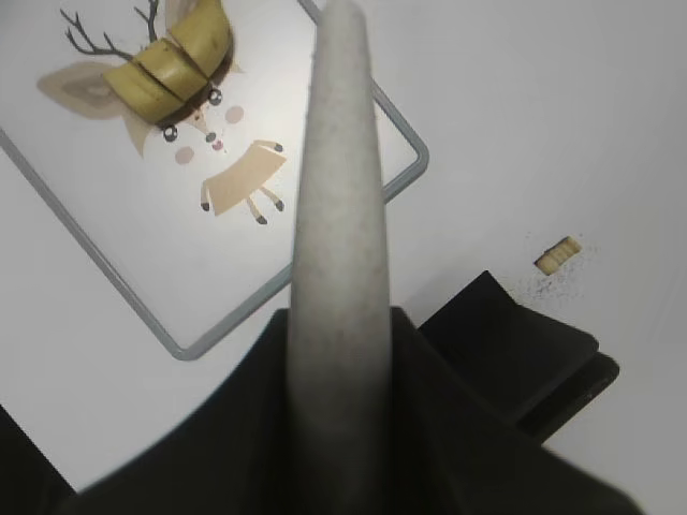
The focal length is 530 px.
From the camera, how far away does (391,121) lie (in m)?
0.354

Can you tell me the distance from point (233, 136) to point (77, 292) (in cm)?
15.2

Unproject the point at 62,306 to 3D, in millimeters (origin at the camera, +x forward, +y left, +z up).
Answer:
(367, 195, -47)

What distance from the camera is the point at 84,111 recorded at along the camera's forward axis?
357 mm

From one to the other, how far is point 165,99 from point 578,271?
0.963 feet

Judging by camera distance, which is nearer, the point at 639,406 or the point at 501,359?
the point at 501,359

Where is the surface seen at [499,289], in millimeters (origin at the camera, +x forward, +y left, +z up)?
(360, -105, -35)

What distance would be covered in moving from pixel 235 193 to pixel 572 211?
229 mm

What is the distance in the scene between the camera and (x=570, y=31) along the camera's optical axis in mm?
354

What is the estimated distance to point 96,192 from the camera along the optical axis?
359 mm

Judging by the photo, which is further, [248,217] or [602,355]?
[248,217]

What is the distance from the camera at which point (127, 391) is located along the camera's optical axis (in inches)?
14.50

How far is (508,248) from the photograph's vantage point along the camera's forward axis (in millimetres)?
361

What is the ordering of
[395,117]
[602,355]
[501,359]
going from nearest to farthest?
[602,355] → [501,359] → [395,117]

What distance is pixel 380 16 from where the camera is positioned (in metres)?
0.355

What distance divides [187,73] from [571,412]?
11.21 inches

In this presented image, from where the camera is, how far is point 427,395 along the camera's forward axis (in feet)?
0.267

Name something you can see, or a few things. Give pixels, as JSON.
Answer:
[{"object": "handle", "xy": [337, 215]}]
